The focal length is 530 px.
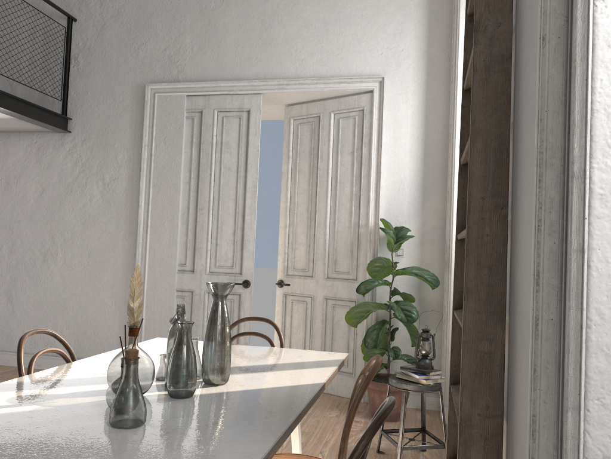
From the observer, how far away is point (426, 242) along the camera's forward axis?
15.3 feet

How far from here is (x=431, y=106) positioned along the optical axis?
472cm

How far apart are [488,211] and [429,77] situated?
3.70 m

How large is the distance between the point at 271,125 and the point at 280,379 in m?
44.3

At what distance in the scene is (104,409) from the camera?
5.40ft

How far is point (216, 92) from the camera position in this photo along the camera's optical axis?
16.9 ft

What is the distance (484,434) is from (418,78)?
3980 millimetres

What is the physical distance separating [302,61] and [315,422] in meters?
3.22

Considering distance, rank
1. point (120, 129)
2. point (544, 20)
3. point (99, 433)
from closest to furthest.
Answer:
point (544, 20) → point (99, 433) → point (120, 129)

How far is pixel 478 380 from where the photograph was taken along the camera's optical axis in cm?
131

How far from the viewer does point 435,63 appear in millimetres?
4727

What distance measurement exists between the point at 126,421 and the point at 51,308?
4544 millimetres

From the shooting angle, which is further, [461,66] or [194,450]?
[461,66]

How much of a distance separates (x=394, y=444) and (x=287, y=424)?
6.39 feet

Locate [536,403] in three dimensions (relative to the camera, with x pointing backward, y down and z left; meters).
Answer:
(-0.81, 0.26, -0.35)

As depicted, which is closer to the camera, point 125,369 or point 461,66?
point 125,369

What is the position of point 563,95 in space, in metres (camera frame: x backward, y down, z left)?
(-0.79, -0.21, -0.39)

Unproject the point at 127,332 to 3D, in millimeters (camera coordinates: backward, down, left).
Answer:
(-5265, 979, 1772)

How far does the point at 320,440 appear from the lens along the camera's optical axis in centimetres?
370

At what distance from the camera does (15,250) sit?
5.60 metres

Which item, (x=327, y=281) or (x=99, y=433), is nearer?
(x=99, y=433)

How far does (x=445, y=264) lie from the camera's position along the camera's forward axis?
437 centimetres

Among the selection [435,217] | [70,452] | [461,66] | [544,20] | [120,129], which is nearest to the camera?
[544,20]
